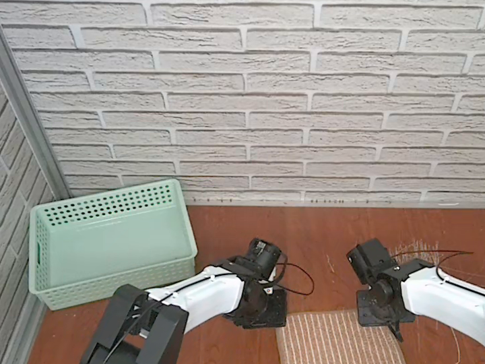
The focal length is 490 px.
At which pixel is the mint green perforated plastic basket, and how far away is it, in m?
(75, 249), 1.158 m
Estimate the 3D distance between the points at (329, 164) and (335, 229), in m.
0.158
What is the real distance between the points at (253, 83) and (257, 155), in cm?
18.8
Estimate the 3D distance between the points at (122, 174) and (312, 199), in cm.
48.3
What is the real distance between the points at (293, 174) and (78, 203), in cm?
51.4
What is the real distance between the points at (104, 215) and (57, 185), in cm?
14.1
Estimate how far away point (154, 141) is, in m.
1.129
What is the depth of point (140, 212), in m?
1.203
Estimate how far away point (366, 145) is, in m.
1.137
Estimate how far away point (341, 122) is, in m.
1.096
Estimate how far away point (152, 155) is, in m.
1.161
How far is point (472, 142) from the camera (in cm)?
112.7
